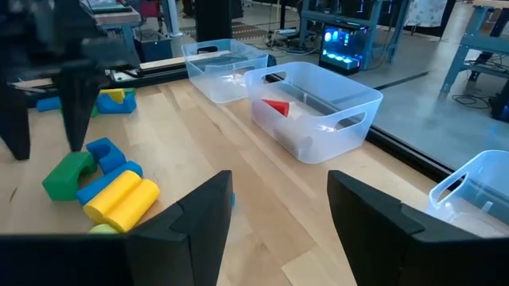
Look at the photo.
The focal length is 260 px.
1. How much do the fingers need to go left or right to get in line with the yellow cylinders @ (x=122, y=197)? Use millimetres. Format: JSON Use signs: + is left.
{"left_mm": 159}
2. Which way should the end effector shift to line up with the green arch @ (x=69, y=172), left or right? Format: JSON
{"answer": "left"}
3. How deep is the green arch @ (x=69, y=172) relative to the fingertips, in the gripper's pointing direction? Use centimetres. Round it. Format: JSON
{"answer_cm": 19}
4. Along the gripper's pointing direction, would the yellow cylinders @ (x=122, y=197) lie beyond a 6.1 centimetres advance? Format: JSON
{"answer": true}
